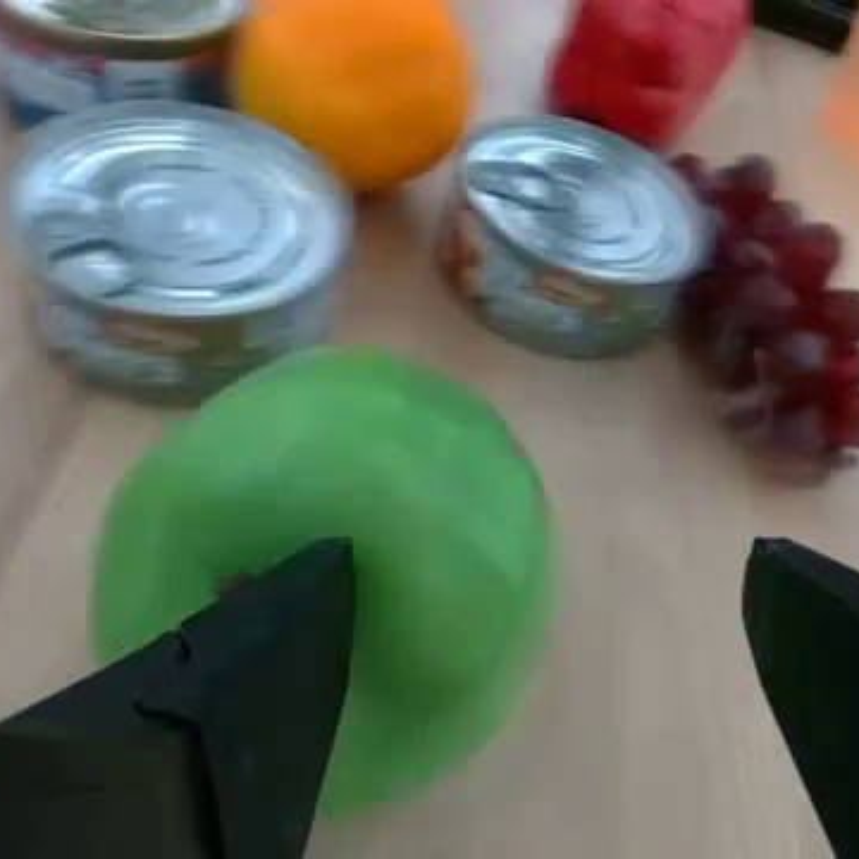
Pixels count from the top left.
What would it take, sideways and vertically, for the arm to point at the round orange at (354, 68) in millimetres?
45 mm to the left and 77 mm up, roughly.
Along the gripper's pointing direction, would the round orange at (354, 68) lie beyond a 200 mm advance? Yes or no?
no
